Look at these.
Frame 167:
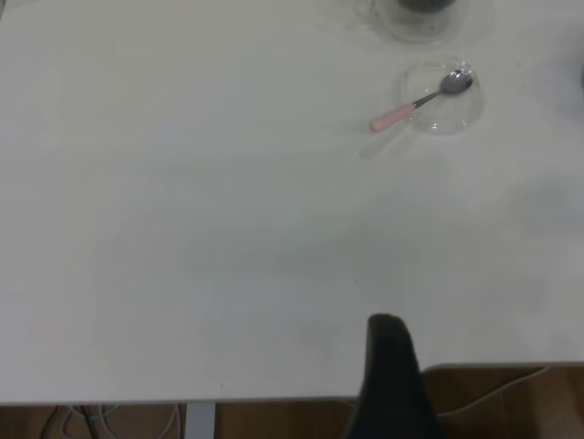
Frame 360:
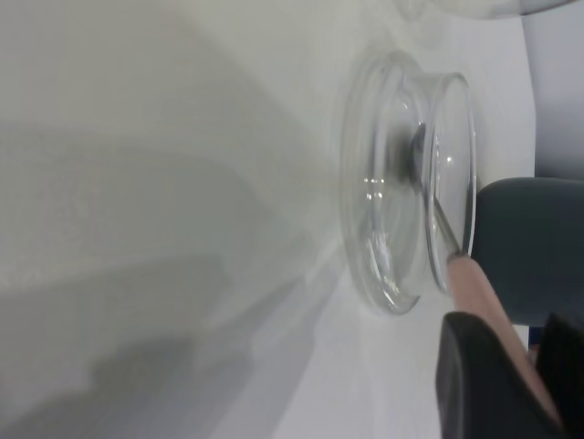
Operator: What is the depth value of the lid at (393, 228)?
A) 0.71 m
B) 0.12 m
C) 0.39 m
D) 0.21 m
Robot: D
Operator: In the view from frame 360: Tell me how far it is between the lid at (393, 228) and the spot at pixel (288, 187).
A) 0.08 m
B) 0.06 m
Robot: A
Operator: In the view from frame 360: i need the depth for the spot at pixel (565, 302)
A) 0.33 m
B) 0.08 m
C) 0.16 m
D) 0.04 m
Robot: A
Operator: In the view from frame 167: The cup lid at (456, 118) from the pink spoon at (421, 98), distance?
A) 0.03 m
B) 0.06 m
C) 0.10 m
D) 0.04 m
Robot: D
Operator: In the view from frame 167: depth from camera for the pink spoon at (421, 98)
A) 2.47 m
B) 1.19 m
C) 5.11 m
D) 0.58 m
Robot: D
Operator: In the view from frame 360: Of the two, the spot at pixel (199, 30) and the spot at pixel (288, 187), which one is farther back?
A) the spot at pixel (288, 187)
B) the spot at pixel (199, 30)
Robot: A
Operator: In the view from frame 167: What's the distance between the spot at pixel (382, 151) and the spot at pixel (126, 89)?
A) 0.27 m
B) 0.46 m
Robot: A
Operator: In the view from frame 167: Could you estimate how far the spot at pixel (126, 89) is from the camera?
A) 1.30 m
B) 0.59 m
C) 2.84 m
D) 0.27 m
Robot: B
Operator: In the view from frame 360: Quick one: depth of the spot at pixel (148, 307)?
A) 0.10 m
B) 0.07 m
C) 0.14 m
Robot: A
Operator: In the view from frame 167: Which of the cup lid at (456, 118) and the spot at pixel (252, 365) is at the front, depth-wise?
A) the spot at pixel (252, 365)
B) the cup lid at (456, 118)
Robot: A
